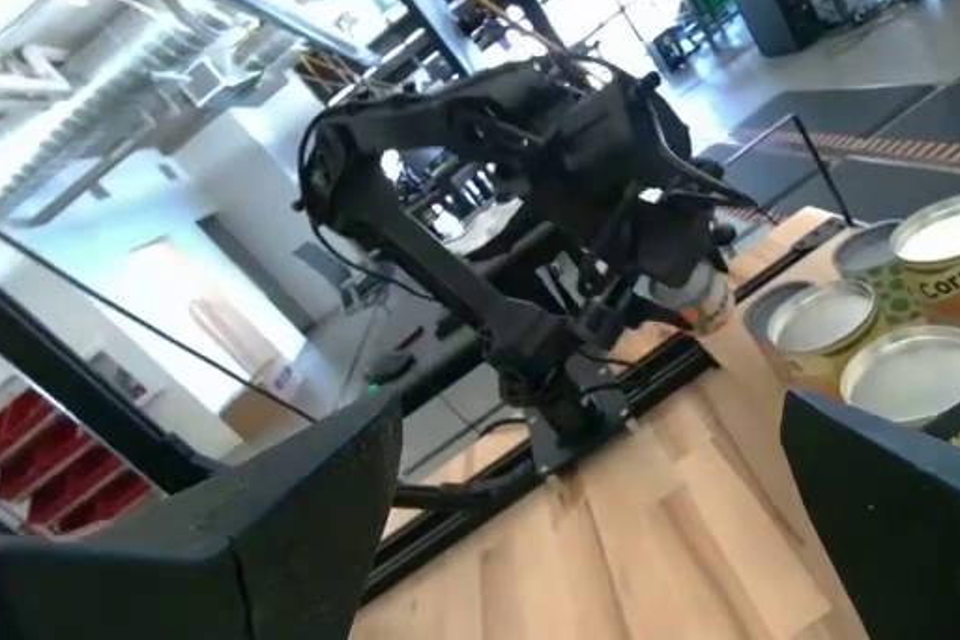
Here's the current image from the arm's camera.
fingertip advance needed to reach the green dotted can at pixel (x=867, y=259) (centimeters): 35.9
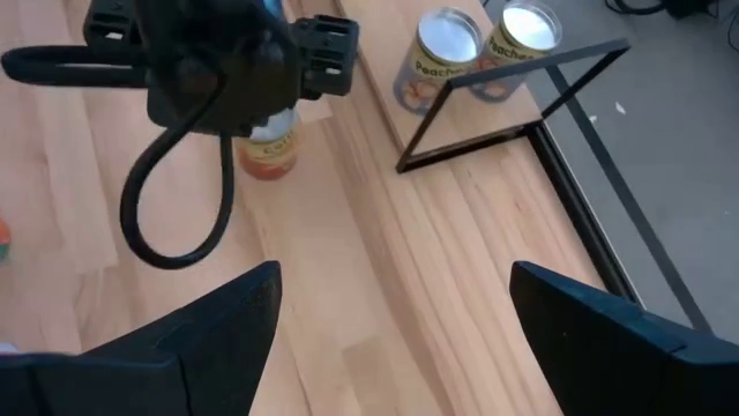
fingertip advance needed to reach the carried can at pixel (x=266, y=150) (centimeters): 27.6
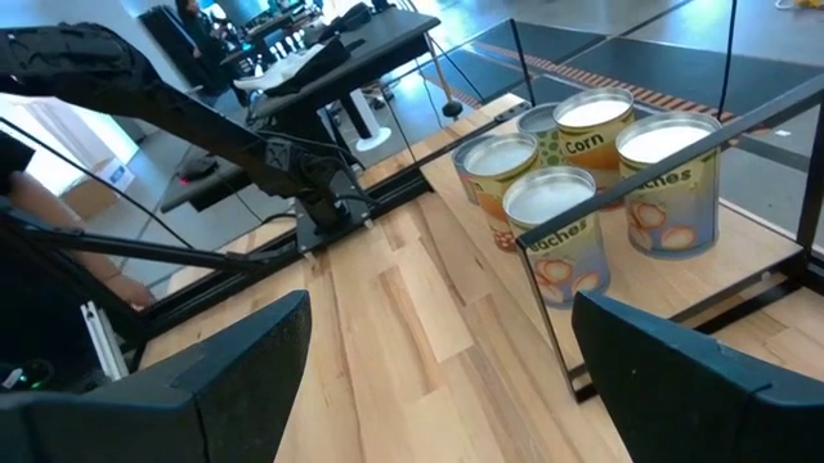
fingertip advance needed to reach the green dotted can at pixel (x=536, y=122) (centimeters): 40.8
